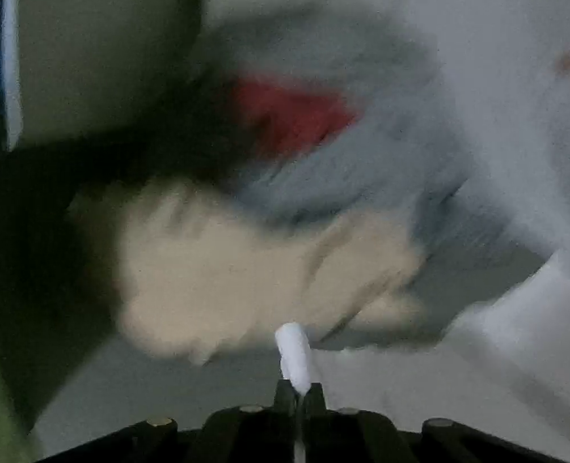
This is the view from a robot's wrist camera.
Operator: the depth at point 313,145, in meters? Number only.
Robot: 0.43
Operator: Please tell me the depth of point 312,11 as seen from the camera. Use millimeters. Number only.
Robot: 491
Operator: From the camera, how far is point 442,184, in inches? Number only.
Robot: 19
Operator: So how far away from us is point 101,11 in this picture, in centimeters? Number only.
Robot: 44
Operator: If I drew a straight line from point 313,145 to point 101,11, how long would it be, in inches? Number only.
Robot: 13
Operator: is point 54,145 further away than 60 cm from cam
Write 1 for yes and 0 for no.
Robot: 0
